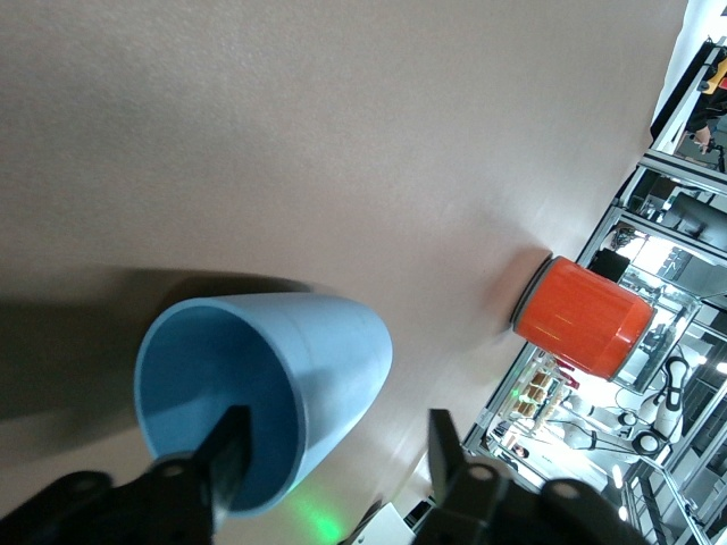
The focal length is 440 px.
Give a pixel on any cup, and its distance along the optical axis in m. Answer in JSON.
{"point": [319, 353], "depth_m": 0.157}
